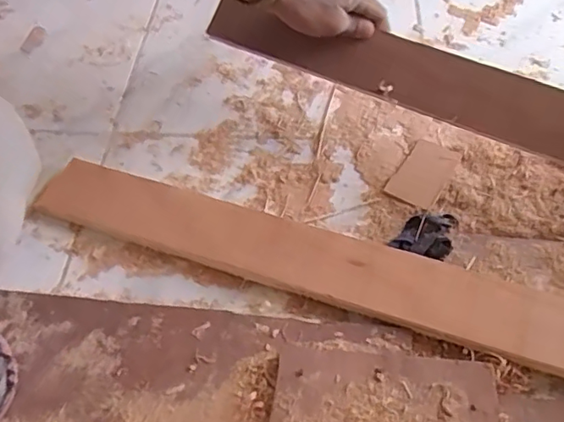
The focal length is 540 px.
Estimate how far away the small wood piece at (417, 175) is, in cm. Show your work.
Opposite edges: (441, 146), (404, 203)
Physical size ≈ 8.2 cm
Size in the image = √((441 - 404)² + (203 - 146)²) = 68 px
Depth = focal length · physical size / size in the image = 540 · 8.2 / 68 = 65.1 cm
